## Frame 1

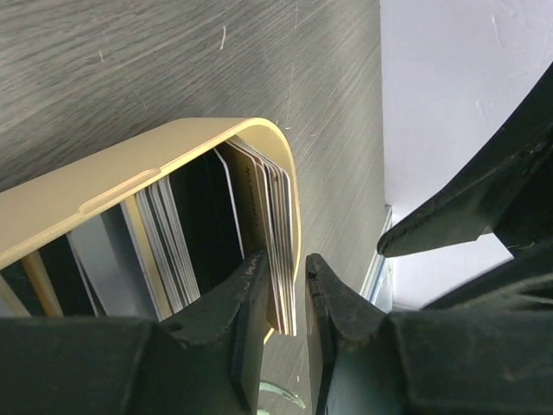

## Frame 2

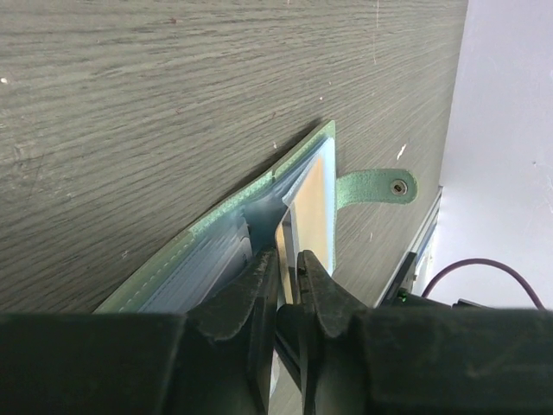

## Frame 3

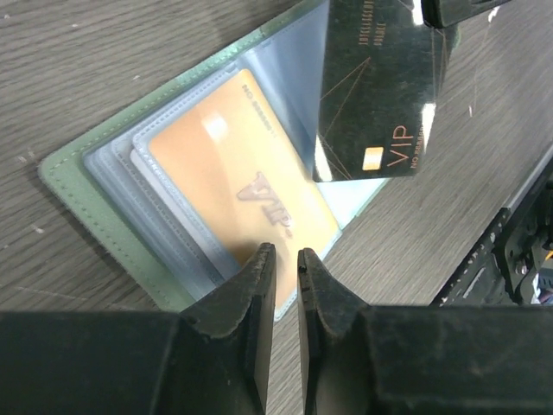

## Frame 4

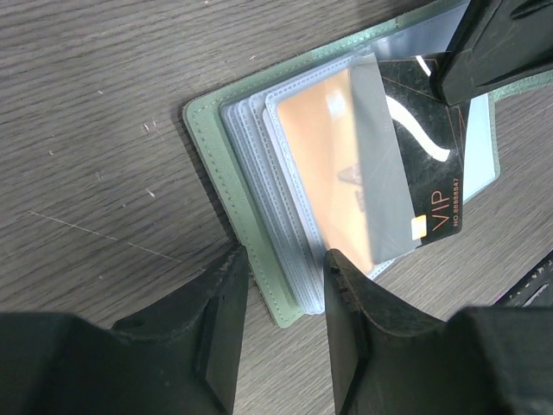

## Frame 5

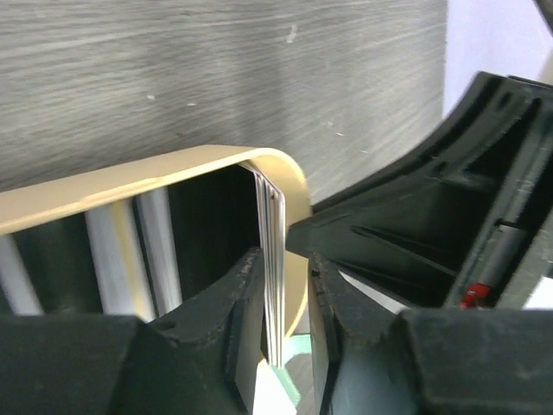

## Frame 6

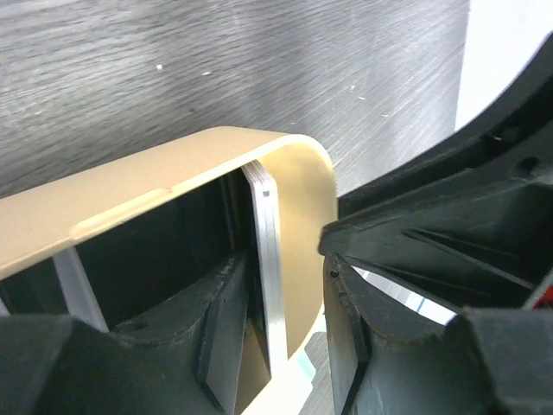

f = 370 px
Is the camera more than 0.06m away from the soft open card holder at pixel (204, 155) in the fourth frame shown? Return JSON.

{"estimate": true}

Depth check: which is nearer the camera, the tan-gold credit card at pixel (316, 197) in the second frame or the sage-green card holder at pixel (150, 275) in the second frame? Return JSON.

{"estimate": "sage-green card holder"}

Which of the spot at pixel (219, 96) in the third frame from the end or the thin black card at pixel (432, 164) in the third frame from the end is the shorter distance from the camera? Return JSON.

{"estimate": "spot at pixel (219, 96) in the third frame from the end"}

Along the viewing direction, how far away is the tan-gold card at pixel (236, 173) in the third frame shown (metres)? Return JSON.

{"estimate_m": 0.142}

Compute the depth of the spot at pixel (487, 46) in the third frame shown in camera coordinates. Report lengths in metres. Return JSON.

{"estimate_m": 0.289}

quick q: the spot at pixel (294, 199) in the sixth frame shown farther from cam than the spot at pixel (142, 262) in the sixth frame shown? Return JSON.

{"estimate": true}

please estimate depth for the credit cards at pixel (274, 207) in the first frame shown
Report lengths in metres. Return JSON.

{"estimate_m": 0.151}

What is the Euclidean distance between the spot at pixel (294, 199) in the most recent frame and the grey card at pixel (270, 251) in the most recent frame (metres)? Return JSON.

{"estimate_m": 0.038}

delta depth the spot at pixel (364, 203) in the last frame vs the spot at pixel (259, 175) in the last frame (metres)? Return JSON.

{"estimate_m": 0.028}

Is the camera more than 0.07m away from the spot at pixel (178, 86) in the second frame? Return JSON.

{"estimate": true}

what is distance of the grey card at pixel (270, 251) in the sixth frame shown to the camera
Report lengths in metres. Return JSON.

{"estimate_m": 0.142}

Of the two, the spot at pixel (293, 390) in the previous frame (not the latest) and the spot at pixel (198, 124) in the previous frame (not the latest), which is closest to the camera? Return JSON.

{"estimate": "spot at pixel (198, 124) in the previous frame (not the latest)"}

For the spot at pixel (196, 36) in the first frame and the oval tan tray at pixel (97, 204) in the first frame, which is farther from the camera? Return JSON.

{"estimate": "spot at pixel (196, 36) in the first frame"}

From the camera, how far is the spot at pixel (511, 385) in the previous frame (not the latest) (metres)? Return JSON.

{"estimate_m": 0.029}

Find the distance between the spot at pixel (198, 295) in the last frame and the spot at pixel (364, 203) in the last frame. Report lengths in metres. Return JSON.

{"estimate_m": 0.094}

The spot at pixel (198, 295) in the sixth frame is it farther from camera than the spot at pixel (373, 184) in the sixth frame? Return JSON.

{"estimate": false}

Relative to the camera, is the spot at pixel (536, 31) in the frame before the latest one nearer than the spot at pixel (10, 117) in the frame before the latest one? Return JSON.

{"estimate": false}

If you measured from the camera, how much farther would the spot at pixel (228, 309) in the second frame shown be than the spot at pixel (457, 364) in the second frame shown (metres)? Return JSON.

{"estimate_m": 0.052}

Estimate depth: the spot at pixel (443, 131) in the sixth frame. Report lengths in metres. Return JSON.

{"estimate_m": 0.457}

